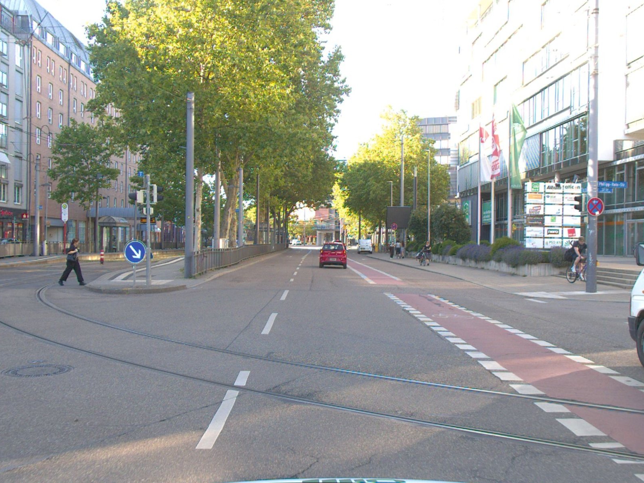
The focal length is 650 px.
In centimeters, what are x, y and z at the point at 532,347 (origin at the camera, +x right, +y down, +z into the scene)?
(315, 152, 978)

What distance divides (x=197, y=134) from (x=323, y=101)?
77.0 ft

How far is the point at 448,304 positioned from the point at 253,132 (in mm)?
13265

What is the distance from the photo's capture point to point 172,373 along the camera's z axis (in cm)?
759

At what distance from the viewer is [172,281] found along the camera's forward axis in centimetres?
2348

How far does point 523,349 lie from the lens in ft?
31.4

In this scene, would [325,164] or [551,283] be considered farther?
[325,164]

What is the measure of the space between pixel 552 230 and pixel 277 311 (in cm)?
2032

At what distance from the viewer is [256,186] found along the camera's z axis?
2617 inches

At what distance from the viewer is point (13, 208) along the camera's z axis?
65.9m

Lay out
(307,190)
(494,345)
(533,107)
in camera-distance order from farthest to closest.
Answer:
(307,190), (533,107), (494,345)

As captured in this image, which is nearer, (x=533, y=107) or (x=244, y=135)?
(x=244, y=135)

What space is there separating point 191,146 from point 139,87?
3.18 meters

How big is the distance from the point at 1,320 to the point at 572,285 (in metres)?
19.1

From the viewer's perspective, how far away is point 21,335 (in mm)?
10529

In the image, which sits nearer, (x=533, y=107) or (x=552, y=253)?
(x=552, y=253)

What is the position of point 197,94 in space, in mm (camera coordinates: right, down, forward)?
(-4937, -5573, 25808)

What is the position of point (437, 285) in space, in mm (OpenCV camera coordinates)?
(4351, 1565, 24440)

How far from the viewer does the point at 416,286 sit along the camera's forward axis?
2314 cm

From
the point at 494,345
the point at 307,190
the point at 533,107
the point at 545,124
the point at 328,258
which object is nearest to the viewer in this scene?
the point at 494,345

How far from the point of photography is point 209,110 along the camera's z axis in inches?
994

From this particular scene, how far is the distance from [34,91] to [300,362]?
72.1 m

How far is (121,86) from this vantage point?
25.5m
